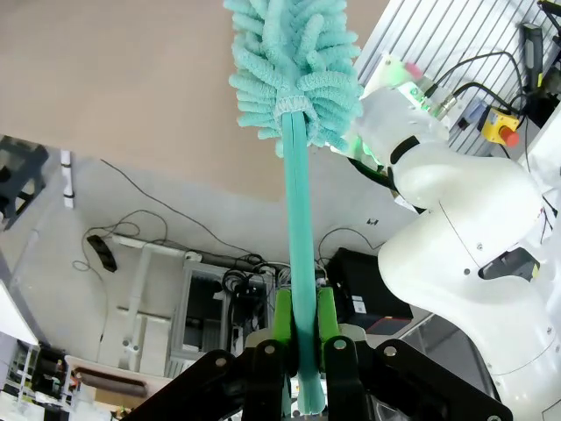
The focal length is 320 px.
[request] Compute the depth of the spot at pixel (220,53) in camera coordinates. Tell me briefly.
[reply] Approximately 39.6 cm.
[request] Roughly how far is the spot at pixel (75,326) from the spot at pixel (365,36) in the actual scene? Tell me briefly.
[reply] roughly 360.7 cm
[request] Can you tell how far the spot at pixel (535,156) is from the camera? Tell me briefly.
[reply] Around 58.6 cm.
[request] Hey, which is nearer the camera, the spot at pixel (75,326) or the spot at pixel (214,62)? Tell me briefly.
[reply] The spot at pixel (214,62) sits closer.
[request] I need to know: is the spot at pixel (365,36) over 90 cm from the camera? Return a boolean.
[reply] false
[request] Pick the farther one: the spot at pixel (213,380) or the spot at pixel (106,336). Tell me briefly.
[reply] The spot at pixel (106,336) is more distant.
